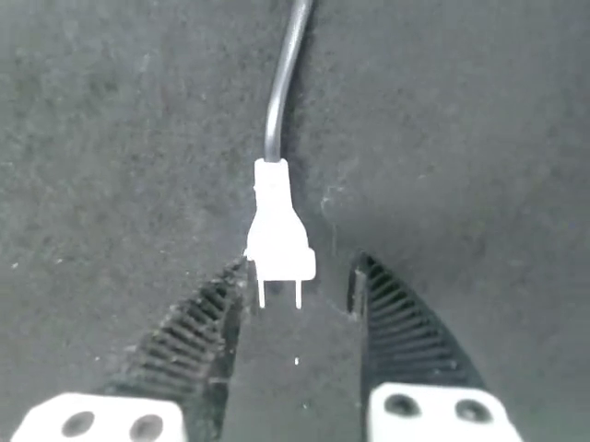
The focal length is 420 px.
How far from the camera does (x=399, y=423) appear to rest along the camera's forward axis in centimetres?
7.1

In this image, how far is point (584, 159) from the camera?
0.131 meters

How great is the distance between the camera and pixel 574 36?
11.6cm

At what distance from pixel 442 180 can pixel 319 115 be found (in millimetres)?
45

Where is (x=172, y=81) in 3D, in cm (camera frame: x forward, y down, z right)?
(12.0, -3.8, -3.3)

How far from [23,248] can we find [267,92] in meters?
0.099

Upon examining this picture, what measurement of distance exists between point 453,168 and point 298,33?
63mm

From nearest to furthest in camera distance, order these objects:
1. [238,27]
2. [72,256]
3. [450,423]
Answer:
1. [450,423]
2. [238,27]
3. [72,256]

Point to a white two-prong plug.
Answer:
[277, 238]

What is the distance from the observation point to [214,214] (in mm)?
138

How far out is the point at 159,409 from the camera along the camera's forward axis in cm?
7.4

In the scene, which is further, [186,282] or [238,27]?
[186,282]

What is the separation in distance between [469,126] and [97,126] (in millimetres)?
112

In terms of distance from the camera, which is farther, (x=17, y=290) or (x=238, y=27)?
(x=17, y=290)

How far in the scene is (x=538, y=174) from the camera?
133 mm

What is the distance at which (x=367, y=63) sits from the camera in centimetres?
11.9

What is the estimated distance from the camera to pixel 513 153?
130 mm

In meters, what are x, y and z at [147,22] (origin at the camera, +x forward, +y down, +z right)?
(0.114, -0.052, -0.038)
